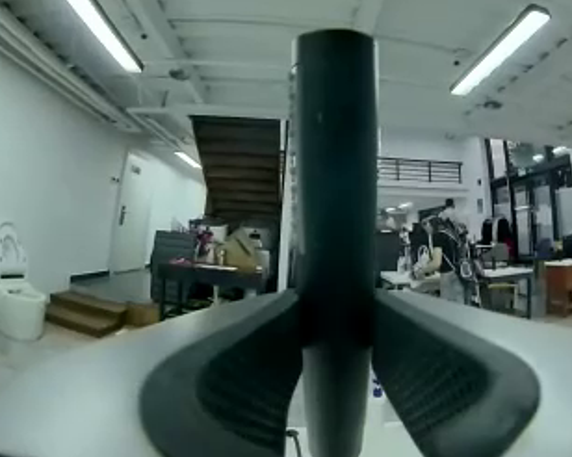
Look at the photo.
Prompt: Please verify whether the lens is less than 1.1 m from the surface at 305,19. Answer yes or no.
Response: No.

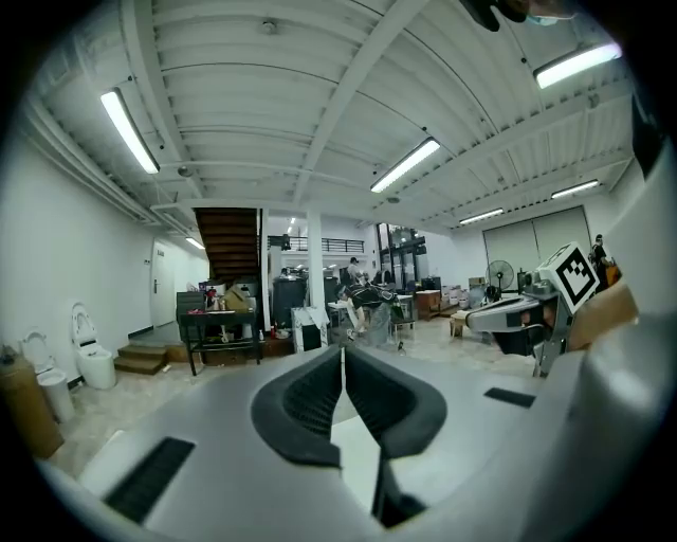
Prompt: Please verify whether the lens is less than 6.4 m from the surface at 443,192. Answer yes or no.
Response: Yes.

